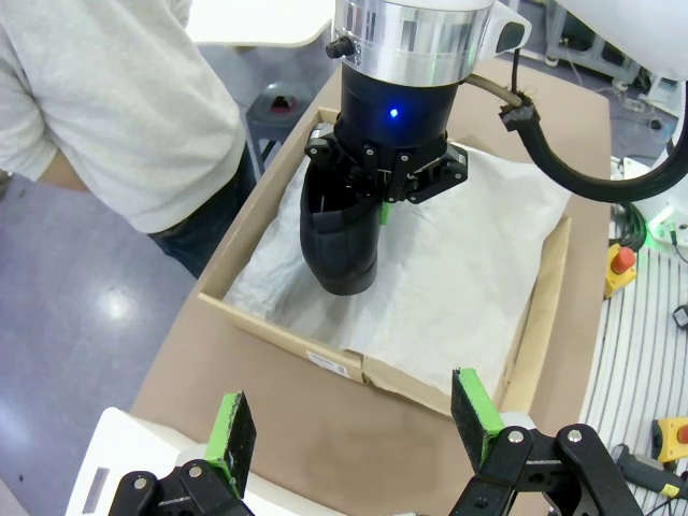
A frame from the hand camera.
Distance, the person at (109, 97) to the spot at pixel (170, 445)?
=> 17.8 inches
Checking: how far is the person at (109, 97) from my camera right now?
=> 16.5 inches
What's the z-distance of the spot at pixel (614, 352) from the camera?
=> 18.7 inches
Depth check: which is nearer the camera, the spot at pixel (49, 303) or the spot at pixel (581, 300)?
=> The spot at pixel (581, 300)
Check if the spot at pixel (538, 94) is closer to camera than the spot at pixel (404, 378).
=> Nope
